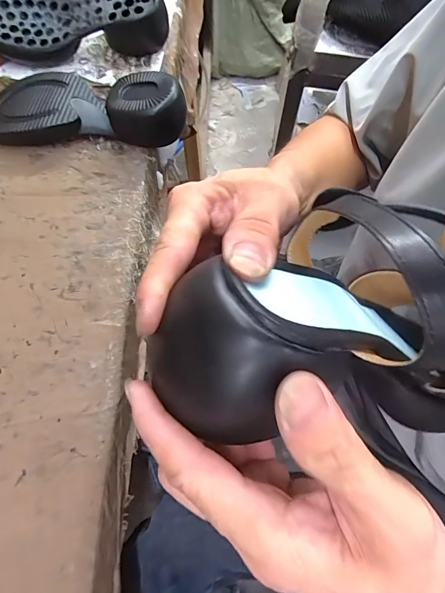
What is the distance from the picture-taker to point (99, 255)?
0.37m

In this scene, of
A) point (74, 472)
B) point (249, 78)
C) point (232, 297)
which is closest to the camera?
point (232, 297)

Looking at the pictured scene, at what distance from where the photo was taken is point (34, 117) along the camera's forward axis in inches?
15.72

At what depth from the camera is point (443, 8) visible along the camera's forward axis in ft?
0.73

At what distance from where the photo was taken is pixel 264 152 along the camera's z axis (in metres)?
1.29

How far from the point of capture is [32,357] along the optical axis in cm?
33.3

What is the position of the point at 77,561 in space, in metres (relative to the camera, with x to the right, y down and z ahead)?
(-0.111, 0.202, 0.278)

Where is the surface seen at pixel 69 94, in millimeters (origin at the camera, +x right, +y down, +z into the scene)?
(-187, -249, 413)

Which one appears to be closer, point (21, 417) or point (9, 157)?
point (21, 417)

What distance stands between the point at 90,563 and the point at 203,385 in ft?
0.78

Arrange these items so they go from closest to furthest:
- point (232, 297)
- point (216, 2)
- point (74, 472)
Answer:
point (232, 297), point (74, 472), point (216, 2)

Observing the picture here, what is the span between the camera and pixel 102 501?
295 millimetres

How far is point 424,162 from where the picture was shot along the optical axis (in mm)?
242

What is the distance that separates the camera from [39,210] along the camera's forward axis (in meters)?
0.39

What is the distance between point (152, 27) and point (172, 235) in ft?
1.51

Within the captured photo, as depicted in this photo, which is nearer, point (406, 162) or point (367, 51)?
point (406, 162)

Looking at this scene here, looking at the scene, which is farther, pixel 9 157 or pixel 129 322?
pixel 9 157

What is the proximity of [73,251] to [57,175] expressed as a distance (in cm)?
11.2

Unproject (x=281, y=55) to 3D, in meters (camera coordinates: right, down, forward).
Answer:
(0.242, -0.992, 1.369)

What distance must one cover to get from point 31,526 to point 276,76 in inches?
64.25

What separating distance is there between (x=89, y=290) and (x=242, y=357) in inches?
10.41

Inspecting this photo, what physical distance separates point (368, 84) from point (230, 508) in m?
0.35

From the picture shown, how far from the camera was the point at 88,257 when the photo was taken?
371mm
